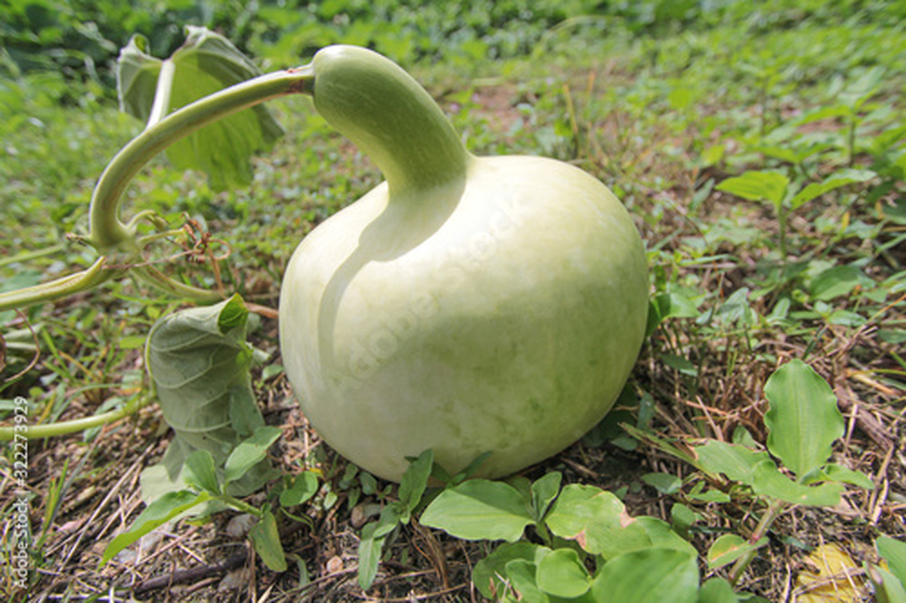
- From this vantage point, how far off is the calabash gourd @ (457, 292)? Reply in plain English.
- In camera coordinates, the calabash gourd @ (457, 292) has a depth of 0.323 m.
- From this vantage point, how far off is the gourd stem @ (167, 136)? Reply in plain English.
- In camera coordinates, the gourd stem @ (167, 136) has a depth of 0.328 m.
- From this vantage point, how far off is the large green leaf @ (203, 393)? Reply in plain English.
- In camera coordinates, the large green leaf @ (203, 393) has a depth of 0.398 m.
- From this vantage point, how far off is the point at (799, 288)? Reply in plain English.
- In camera coordinates, the point at (799, 288) has a depth of 0.472 m.
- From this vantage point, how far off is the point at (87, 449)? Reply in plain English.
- In camera coordinates, the point at (87, 449) has a depth of 0.463 m.
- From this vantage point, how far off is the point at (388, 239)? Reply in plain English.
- In camera coordinates, the point at (388, 239) has a depth of 0.354 m.
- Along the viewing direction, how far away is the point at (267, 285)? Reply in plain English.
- From the viewpoint of this photo, the point at (267, 285) is 0.557 m away.
